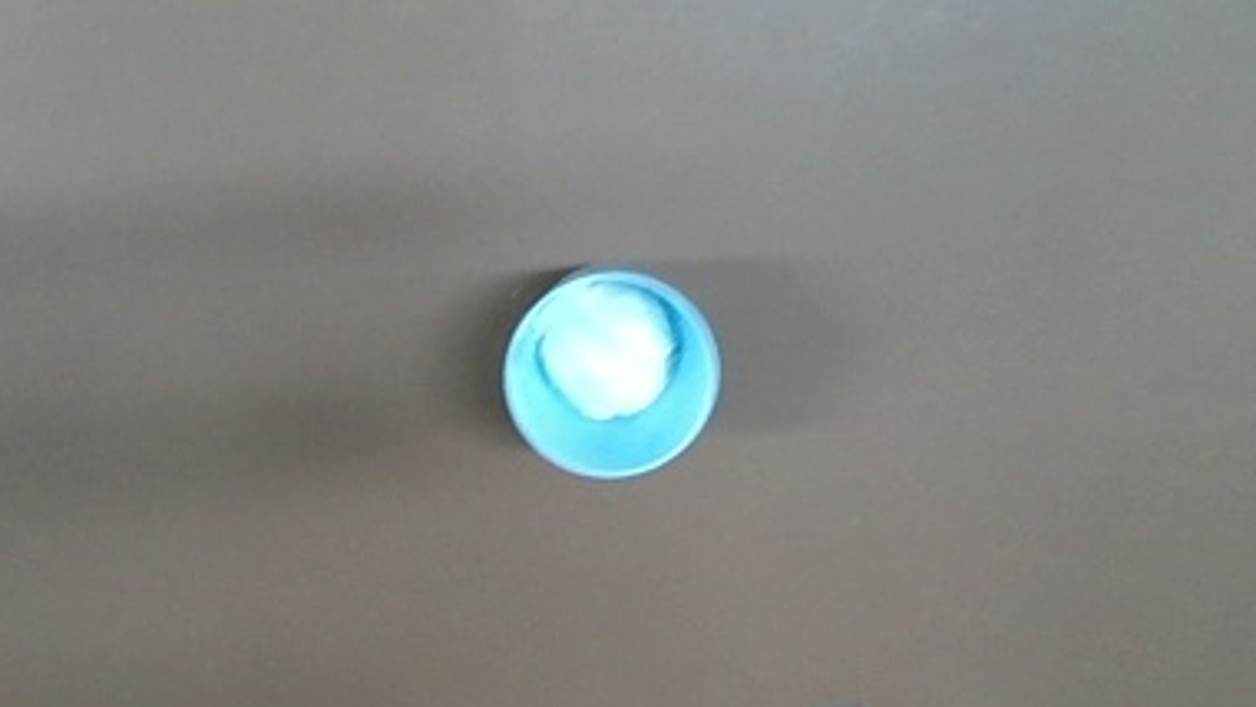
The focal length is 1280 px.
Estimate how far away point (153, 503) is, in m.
0.571
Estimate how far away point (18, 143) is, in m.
0.546
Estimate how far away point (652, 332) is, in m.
0.520
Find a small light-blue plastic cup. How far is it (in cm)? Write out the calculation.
Pixel: (626, 444)
Edges: (537, 450), (686, 301)
Span in the image = √((686 − 537)² + (450 − 301)²) = 211 px
Physical span ≈ 8.5 cm
Depth = focal length × physical span / span in the image = 1280 × 8.5 / 211 = 51.6 cm
